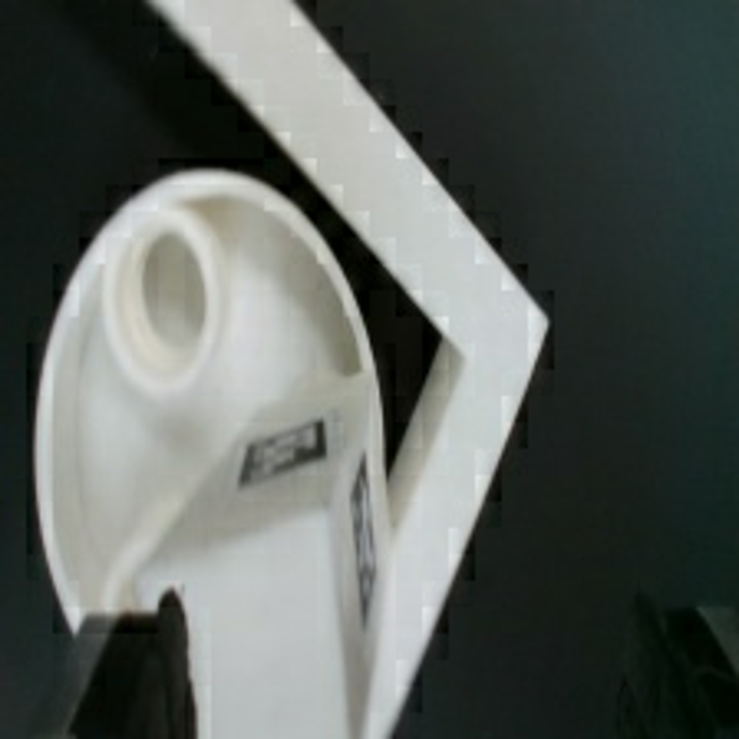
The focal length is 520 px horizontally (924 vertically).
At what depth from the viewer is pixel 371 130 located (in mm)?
150

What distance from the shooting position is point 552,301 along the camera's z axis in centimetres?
19.3

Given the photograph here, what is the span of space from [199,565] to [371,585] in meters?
0.048

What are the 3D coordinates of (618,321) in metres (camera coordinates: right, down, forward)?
(0.092, -0.009, 0.198)

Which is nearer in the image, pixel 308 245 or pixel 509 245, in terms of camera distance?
pixel 308 245

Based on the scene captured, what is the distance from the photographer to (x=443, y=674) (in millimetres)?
202

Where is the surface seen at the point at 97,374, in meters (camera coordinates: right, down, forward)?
(-0.087, 0.002, 0.164)

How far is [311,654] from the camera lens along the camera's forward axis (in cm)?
9.8

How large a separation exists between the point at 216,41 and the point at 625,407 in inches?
6.39

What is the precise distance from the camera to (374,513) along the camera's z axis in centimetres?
14.0

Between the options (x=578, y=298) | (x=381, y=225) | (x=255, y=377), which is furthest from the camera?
(x=578, y=298)

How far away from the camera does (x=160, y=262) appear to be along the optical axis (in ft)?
0.547

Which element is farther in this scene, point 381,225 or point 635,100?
point 635,100

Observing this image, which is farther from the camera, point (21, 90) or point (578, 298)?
point (578, 298)

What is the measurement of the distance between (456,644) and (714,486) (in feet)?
0.359

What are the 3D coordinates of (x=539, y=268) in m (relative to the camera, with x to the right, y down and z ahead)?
(0.060, -0.020, 0.192)

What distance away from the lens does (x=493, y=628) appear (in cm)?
20.3

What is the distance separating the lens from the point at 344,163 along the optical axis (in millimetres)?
150

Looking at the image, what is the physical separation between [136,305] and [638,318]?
0.582 ft

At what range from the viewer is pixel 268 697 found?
9.9cm

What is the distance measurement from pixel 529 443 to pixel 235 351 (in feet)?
0.359

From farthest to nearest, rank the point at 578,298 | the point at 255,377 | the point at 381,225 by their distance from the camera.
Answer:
the point at 578,298, the point at 255,377, the point at 381,225

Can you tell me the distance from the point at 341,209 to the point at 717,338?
153mm
